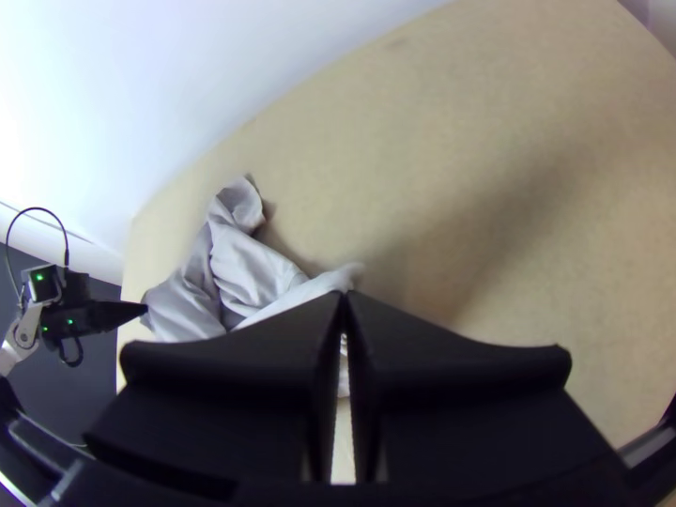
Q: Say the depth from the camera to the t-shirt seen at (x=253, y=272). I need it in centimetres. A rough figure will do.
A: 39 centimetres
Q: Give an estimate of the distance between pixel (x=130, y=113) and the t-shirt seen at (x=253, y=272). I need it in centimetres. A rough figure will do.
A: 46 centimetres
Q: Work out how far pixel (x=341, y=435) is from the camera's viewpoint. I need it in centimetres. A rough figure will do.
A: 28 centimetres
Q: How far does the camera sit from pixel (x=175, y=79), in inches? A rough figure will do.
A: 18 inches
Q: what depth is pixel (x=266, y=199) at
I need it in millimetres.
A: 452 millimetres
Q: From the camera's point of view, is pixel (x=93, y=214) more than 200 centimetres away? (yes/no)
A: No
